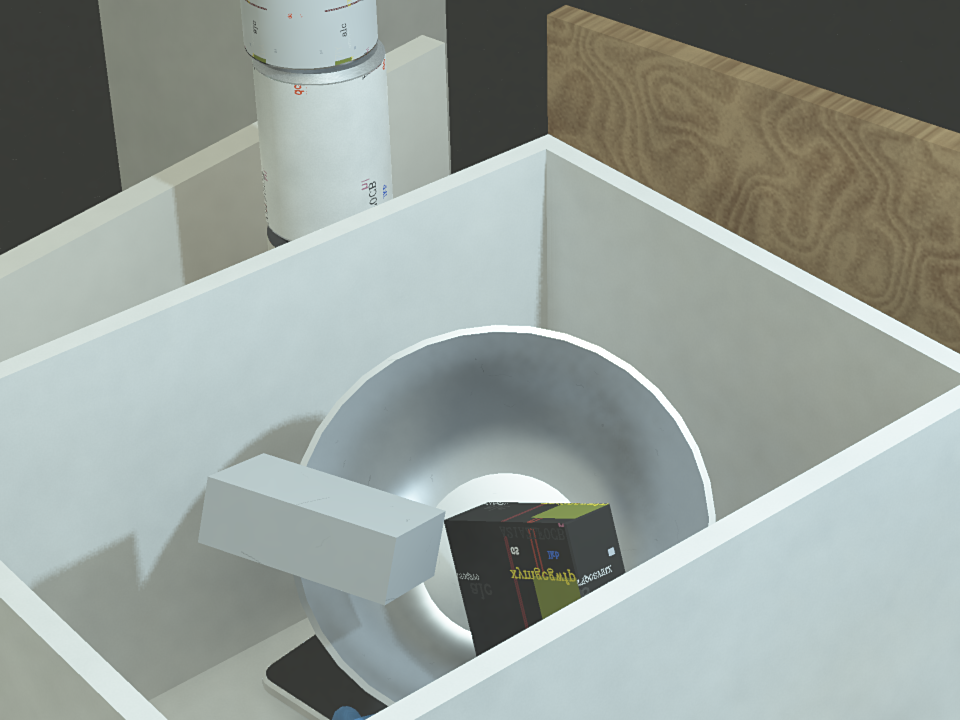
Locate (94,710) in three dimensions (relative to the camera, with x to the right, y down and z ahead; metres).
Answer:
(-0.141, 0.128, 0.822)

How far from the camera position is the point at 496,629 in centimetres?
99.2

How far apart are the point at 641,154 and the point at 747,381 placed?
16.99 inches

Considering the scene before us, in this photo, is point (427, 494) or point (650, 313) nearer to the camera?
point (427, 494)

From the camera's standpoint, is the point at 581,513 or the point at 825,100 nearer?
the point at 581,513

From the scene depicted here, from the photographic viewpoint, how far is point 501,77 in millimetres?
3360

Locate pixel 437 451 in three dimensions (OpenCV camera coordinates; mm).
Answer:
(-20, 43, 1058)

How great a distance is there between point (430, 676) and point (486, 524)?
0.272 feet

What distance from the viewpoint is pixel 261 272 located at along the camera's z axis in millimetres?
1056

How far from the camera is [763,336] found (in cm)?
106.5

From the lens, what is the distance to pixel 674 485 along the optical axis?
1.02 metres

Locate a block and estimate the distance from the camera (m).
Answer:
(321, 527), 0.942 m

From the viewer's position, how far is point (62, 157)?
3.18m

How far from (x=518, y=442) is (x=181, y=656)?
212 mm

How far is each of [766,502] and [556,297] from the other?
0.31m

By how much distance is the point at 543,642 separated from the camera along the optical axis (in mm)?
829

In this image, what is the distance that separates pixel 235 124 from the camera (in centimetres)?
224.1

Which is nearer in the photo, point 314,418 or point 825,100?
point 314,418
